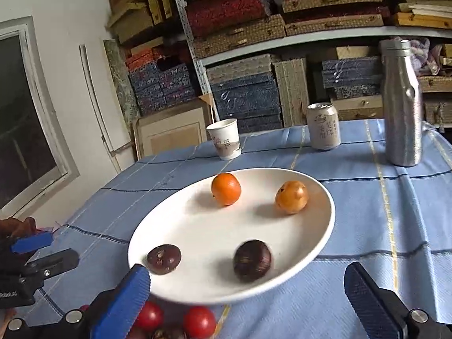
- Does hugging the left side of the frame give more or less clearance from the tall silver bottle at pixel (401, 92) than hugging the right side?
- more
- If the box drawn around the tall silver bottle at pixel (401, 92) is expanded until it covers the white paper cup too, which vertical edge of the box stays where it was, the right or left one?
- right
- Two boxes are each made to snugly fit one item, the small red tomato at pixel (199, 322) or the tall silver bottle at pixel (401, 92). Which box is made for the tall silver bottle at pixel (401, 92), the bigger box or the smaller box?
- the bigger box
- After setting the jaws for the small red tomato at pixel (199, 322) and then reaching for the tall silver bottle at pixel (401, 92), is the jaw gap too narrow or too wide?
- too narrow
